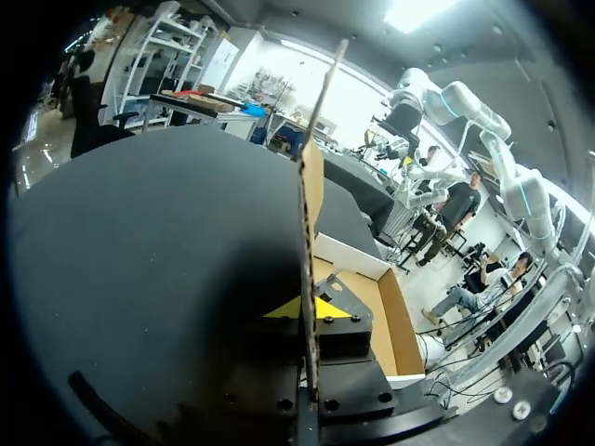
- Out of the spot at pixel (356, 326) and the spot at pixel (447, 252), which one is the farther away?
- The spot at pixel (447, 252) is further.
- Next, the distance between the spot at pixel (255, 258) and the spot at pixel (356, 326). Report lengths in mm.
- Roughly 188 mm in a straight line.
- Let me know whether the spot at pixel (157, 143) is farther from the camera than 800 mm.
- no
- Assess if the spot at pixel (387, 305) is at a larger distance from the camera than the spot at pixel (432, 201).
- no
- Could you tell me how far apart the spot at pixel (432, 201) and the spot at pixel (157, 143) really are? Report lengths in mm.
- ~1973 mm
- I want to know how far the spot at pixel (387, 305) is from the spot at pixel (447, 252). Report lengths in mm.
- Roughly 4822 mm.
